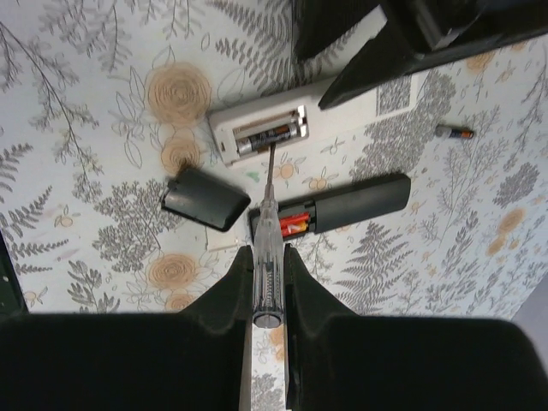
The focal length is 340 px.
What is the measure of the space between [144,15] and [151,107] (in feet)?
0.16

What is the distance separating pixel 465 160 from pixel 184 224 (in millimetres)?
275

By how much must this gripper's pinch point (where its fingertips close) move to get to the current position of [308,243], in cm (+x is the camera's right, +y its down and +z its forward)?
(3.4, 1.3, 17.1)

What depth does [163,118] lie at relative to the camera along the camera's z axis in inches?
8.40

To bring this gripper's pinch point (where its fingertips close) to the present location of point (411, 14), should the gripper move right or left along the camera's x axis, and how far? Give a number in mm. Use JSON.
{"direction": "right", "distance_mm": 56}

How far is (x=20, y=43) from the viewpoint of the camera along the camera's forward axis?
169 millimetres

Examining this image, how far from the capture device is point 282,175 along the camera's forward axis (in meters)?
0.27

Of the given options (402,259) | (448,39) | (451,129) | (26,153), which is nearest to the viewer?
(448,39)

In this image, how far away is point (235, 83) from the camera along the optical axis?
216mm

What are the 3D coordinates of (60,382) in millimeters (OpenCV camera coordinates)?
(-20, 16, 31)

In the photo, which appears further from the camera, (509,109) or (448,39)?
(509,109)

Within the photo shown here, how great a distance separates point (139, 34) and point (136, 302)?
211 millimetres

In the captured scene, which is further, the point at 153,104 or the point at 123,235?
the point at 123,235

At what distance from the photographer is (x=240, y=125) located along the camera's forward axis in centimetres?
21.3

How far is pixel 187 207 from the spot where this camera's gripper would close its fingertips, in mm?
119

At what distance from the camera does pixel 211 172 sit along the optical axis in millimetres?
245

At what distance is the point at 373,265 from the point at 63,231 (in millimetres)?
299

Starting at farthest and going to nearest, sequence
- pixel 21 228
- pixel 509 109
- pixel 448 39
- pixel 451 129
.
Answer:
1. pixel 509 109
2. pixel 451 129
3. pixel 21 228
4. pixel 448 39

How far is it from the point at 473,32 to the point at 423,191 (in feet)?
0.70

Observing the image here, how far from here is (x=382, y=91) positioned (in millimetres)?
231

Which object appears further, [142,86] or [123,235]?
[123,235]

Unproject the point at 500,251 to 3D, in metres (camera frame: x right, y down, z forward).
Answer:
(0.310, 0.058, 0.456)

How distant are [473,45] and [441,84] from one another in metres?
0.13

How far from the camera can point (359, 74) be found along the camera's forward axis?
16.6cm

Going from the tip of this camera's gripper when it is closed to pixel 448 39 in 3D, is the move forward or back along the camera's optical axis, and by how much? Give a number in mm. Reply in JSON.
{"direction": "back", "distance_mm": 20}

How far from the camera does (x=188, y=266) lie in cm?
28.7

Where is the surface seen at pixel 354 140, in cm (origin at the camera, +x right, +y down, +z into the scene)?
(6.5, -5.5, 27.2)
